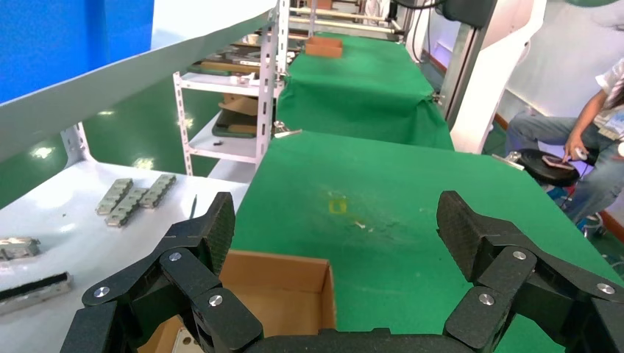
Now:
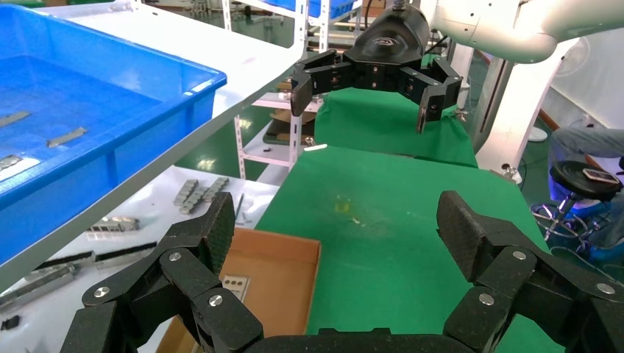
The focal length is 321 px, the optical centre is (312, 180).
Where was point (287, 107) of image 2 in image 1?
[243, 91]
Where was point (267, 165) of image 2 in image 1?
[218, 160]
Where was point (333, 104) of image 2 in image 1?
[297, 86]
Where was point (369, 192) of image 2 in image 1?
[366, 185]
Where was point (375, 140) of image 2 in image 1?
[345, 129]
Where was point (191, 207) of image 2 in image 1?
[123, 216]
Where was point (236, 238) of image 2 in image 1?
hidden
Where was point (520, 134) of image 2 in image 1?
[485, 120]
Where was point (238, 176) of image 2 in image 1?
[184, 173]
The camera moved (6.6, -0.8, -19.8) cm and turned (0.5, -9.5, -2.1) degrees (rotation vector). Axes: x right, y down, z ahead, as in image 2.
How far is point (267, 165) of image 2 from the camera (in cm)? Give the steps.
Same point in image 1: (218, 160)
Lens distortion: small
Without the rotation = (218, 160) rotated by (-0.5, 9.5, 2.1) degrees = (274, 161)
Disparity in x = 274 − 267 = 7 px, too small to triangulate
Estimated depth ≈ 216.8 cm
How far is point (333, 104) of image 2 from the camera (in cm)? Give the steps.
Same point in image 1: (297, 86)
Lens distortion: small
Without the rotation = (297, 86) rotated by (-0.5, 9.5, 2.1) degrees = (354, 89)
Disparity in x = 354 − 333 = 21 px
Pixels from centre = 354 − 312 = 42 px
Depth = (focal length × move right − pixels from centre × move ahead) ÷ disparity = (321 × 6.6 − 42 × (-19.8)) ÷ 21 = (2118.6 − (-831.6)) ÷ 21 = 2950.2 ÷ 21 = 140.5 cm
